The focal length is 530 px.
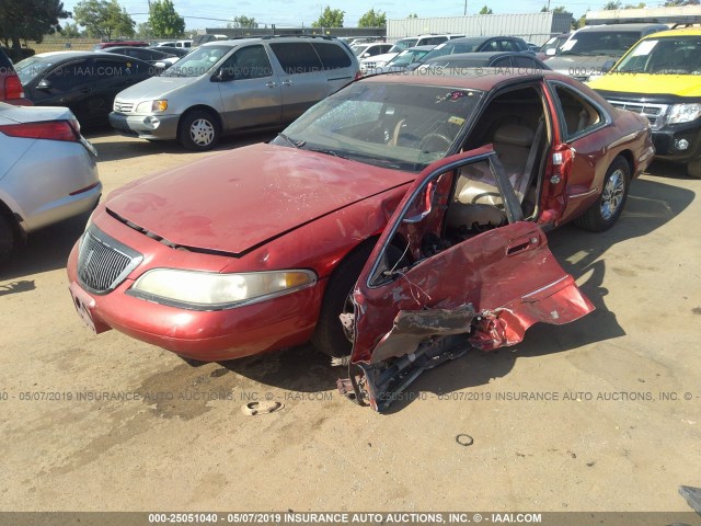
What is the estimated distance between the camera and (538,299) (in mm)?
3084

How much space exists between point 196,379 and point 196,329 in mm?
681

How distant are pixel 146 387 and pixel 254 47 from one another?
764 cm

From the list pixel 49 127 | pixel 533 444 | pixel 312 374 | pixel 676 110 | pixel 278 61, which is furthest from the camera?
pixel 278 61

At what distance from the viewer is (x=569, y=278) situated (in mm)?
3227

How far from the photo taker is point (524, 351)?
316 cm

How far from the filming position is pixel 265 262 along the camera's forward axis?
247cm

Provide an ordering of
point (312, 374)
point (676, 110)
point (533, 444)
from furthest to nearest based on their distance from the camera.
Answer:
point (676, 110)
point (312, 374)
point (533, 444)

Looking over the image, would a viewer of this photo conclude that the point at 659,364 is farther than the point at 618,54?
No

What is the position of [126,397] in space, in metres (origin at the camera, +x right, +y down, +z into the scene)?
(-1.19, 0.71, 2.82)

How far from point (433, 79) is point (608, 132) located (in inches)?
68.1

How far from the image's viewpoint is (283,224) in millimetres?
2648

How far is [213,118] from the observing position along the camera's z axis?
8.82m

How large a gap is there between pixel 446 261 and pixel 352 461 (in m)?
1.10

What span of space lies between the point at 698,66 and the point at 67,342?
7.90 metres

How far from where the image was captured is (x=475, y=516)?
2125mm

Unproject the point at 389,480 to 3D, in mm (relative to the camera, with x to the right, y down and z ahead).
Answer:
(167, 935, 2289)

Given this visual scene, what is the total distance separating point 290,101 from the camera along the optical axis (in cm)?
932

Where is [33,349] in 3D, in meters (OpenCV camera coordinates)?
(-1.96, 0.53, 3.28)

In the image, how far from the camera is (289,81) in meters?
9.31

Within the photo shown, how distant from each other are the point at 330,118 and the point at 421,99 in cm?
72

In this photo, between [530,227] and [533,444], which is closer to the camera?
[533,444]

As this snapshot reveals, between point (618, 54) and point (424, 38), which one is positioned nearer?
point (618, 54)
